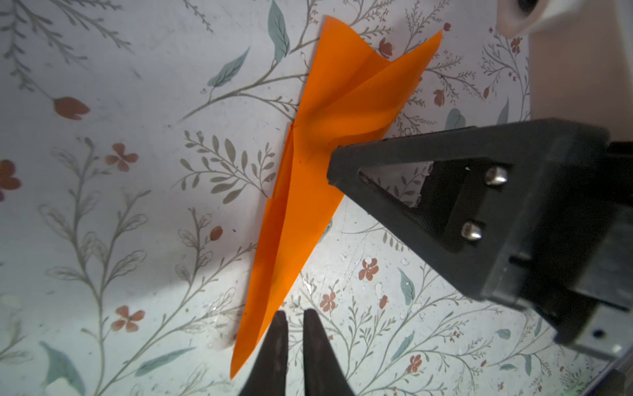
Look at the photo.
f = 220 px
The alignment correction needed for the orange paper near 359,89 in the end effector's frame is 4.0 cm right and 8.1 cm up.
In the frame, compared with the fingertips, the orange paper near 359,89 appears higher.
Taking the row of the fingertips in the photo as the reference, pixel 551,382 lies below it.
